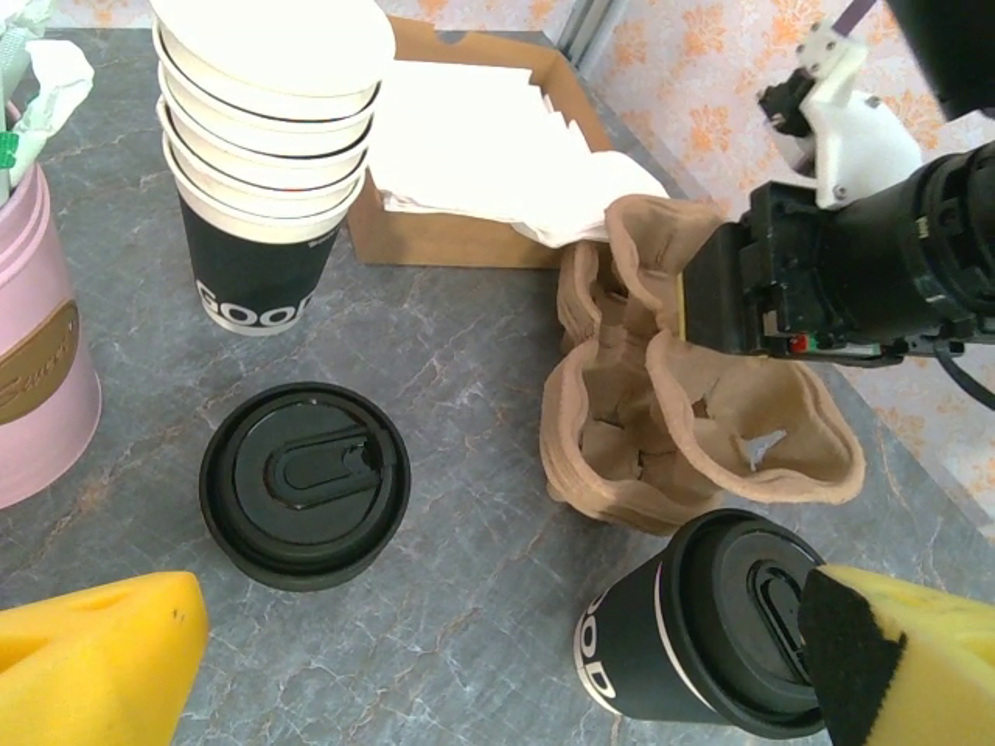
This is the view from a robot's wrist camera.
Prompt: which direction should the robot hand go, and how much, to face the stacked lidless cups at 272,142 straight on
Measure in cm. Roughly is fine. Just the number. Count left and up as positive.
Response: (9, 5)

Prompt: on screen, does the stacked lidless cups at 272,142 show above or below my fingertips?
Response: above

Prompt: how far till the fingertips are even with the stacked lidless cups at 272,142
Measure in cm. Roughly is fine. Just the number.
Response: 18

